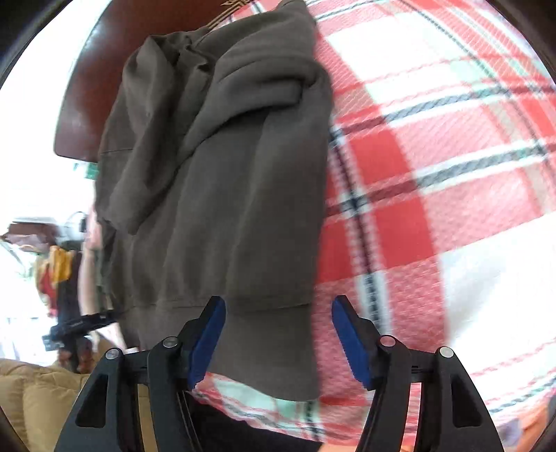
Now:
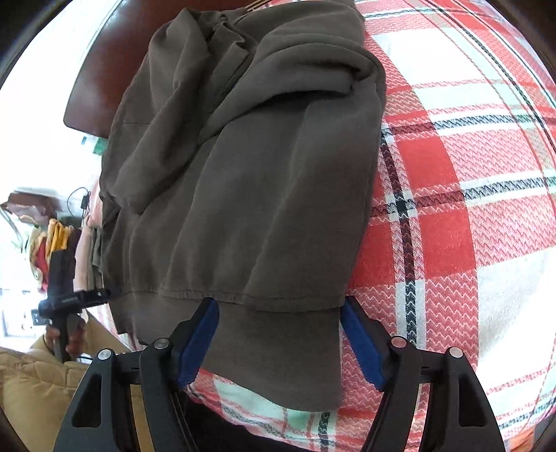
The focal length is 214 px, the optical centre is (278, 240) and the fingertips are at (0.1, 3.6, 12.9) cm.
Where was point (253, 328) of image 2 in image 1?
[235, 328]
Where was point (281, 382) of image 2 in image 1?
[266, 371]
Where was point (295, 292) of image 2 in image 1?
[265, 291]
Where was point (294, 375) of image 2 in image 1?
[274, 367]
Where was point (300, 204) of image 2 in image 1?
[263, 212]
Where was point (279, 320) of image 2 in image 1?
[255, 318]
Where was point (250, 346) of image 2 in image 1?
[235, 344]
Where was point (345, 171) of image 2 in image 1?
[299, 177]
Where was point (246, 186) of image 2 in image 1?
[218, 200]
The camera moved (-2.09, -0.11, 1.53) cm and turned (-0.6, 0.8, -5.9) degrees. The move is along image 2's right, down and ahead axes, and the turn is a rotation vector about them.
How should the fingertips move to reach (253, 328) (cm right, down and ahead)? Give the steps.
Match in image 1: (235, 328)
Lens distortion: too large to triangulate
Estimated depth ≈ 12.6 cm
Right of the camera ≈ -1.5 cm
Down from the camera ≈ 5.5 cm
Offset = (right, down, depth) - fingertips = (-1.5, 5.5, 12.6) - (0.1, 3.6, 12.9) = (-1.6, 1.9, -0.3) cm
If I closed now, would that point be between the fingertips? maybe
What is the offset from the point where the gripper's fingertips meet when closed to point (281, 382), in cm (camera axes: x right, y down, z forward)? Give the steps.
Match in image 1: (266, 371)
Lens distortion: too large to triangulate
Estimated depth ≈ 11.2 cm
Right of the camera ≈ 0.2 cm
Down from the camera ≈ 8.8 cm
Offset = (right, down, depth) - fingertips = (0.2, 8.8, 11.2) - (0.1, 3.6, 12.9) = (0.1, 5.2, -1.7) cm
If I closed now, would that point be between the fingertips? no
